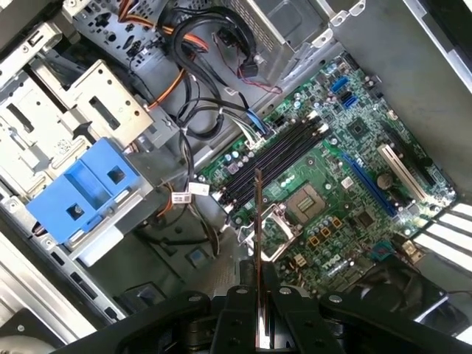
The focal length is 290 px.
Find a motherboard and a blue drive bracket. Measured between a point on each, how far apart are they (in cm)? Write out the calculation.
Motherboard: at (351, 184), depth: about 37.3 cm
Blue drive bracket: at (77, 200), depth: about 21.7 cm
Difference across the image: about 26.7 cm
Depth difference = 37.3 - 21.7 = 15.6 cm
Distance = sqrt(difference across the image^2 + depth difference^2) = sqrt(26.7^2 + 15.6^2) = 30.9 cm
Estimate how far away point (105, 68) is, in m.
0.21
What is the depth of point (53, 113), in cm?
21.8
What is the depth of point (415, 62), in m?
0.28
